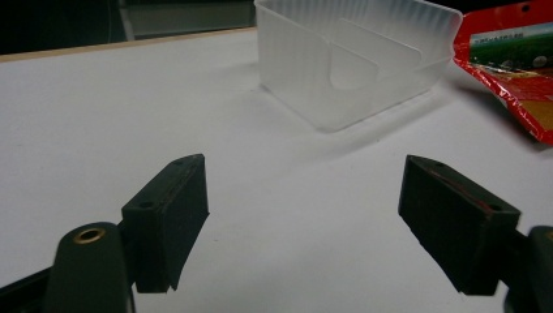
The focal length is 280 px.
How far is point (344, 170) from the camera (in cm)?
25.1
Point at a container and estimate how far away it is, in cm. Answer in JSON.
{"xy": [352, 59], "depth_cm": 28.7}
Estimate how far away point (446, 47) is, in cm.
35.9
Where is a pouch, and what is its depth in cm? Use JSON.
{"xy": [515, 59], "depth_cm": 38.7}
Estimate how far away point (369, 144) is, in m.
0.282
